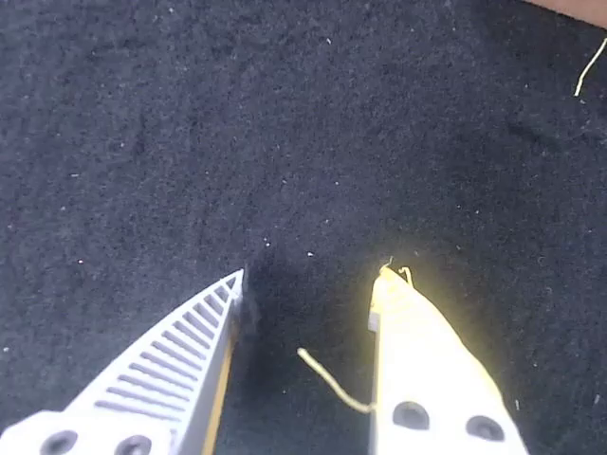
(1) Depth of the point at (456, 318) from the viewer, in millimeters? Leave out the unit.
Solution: 136
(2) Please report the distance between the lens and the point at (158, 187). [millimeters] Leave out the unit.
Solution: 131
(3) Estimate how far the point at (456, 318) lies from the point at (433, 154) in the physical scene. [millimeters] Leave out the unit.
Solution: 53
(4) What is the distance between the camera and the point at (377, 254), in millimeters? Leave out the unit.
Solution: 135
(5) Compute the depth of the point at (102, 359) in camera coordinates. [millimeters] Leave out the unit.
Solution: 125
